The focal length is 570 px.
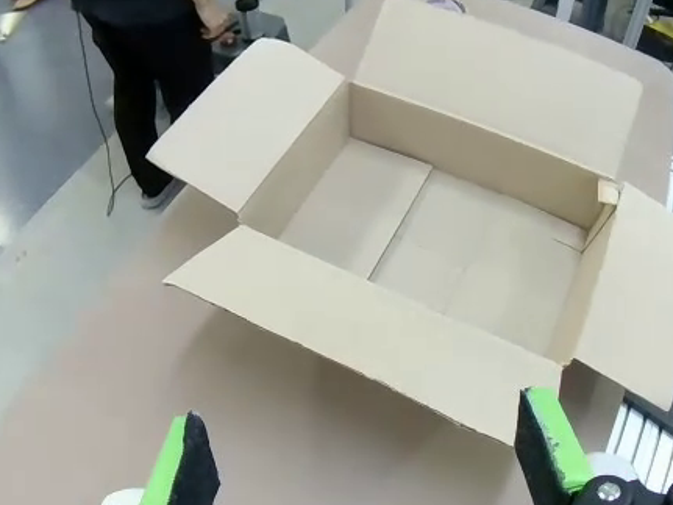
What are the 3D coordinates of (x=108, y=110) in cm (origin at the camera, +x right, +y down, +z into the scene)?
(-92.7, -58.0, 212.5)

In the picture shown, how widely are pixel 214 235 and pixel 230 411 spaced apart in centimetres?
22.6

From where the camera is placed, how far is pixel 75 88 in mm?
2220

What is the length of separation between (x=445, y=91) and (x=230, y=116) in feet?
0.852

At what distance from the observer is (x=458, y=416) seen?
0.396 m

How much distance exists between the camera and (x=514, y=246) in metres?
0.671

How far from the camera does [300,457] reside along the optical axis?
1.759ft

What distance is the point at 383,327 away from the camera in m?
0.472

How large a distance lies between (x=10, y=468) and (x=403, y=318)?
454 millimetres

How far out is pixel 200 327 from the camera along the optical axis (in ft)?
2.016

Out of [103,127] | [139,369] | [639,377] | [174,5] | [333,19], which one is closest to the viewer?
[639,377]

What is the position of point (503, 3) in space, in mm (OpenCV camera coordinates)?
(321, -471, 974)

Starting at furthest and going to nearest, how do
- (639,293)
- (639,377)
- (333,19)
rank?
1. (333,19)
2. (639,293)
3. (639,377)

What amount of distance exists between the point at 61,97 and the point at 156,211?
87.9 centimetres

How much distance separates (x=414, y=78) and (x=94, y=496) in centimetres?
60.0

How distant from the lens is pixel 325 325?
455mm

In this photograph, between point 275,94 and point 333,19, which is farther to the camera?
point 333,19

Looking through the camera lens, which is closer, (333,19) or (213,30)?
(213,30)

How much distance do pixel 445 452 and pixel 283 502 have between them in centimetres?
16.8

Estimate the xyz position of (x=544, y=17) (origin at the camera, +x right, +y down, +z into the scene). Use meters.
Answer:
(0.392, -0.438, 0.949)

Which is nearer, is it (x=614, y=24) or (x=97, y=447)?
(x=97, y=447)

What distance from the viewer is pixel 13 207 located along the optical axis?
1.855 metres

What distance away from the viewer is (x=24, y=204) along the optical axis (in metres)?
1.860
